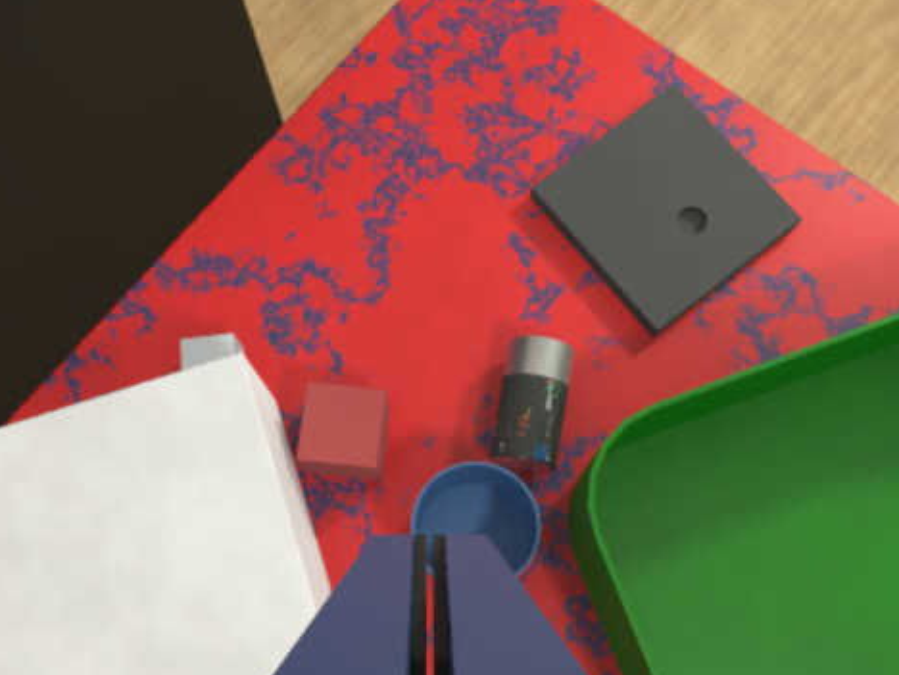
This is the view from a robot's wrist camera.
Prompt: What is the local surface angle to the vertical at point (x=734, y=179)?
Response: 90 degrees

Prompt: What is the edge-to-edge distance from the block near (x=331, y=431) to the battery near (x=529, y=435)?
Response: 5 cm

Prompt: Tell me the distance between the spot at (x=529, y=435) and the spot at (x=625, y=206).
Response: 14 cm

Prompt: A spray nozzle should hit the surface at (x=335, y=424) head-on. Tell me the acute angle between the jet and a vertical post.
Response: 0 degrees

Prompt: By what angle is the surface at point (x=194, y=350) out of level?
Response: 0 degrees

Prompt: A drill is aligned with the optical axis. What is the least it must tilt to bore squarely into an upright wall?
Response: 72 degrees

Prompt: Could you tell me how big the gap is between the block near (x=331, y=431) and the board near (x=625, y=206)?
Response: 13 cm

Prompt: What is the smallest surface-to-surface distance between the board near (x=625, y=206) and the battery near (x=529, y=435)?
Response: 4 cm

